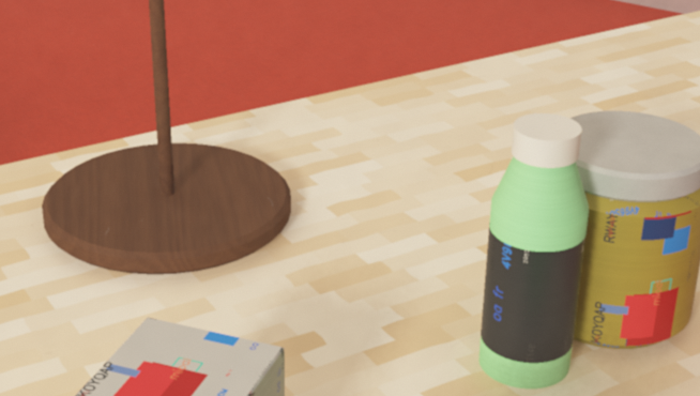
The camera is separated from the bottle @ (534, 256) by 56 centimeters.
The nearer to the camera, of the jar @ (640, 227) and the spot at (244, 115), is the jar @ (640, 227).
From where the picture was taken, the spot at (133, 180) is about 75 centimeters away.
The nearer to the camera, of the spot at (164, 213) and the spot at (664, 305), is the spot at (664, 305).
The distance between the camera and the spot at (233, 171) comes out to 76 centimeters.
